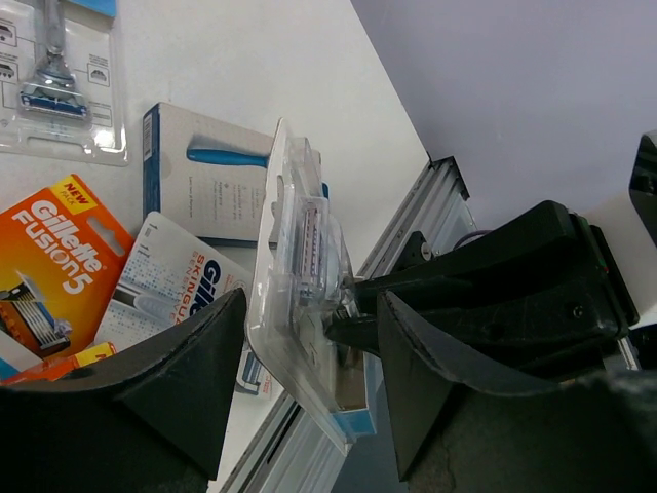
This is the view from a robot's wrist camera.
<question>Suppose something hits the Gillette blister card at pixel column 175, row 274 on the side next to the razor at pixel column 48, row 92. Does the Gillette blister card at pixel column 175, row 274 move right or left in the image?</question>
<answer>right</answer>
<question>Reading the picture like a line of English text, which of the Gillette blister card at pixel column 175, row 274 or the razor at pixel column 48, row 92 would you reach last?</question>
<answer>the Gillette blister card</answer>
